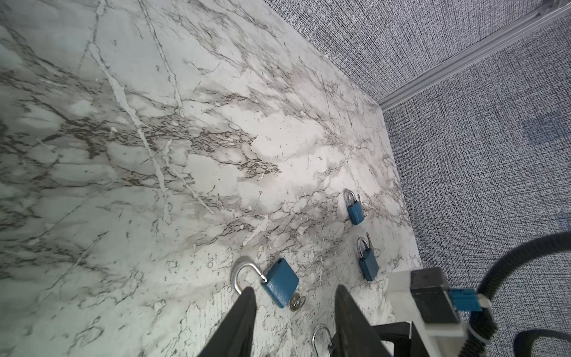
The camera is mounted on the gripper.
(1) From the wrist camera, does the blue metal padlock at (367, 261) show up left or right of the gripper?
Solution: right
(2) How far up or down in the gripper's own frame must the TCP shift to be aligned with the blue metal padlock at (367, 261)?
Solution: 0.198 meters down.
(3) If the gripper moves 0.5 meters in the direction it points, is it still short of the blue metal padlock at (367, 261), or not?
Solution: No.
